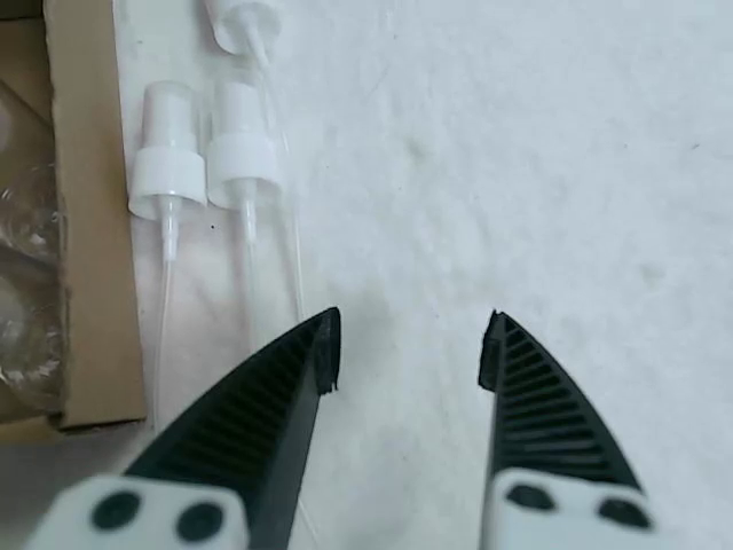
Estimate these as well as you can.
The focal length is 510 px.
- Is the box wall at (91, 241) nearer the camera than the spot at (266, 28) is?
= Yes.
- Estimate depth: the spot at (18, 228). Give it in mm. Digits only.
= 177
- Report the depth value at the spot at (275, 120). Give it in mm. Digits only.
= 192
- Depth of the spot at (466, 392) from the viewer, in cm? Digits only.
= 17.3
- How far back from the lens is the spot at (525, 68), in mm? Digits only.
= 204
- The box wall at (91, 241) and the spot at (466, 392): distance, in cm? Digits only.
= 12.3
